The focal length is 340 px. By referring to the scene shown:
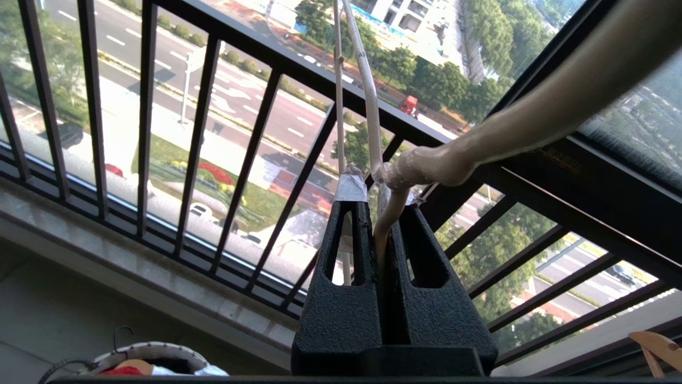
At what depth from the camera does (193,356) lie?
93.3cm

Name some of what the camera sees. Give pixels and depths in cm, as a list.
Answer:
- basket (154, 353): 89.5 cm
